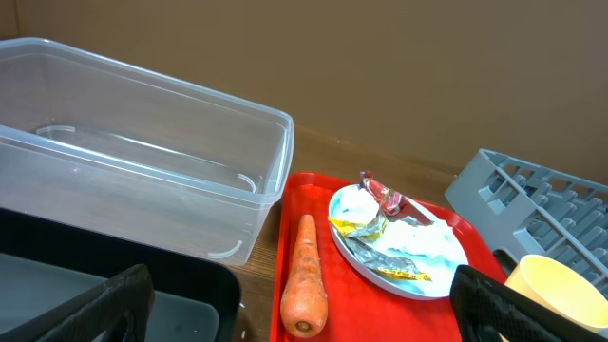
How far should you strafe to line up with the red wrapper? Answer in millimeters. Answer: 116 right
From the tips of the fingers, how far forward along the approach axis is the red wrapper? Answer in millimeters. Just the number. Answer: 255
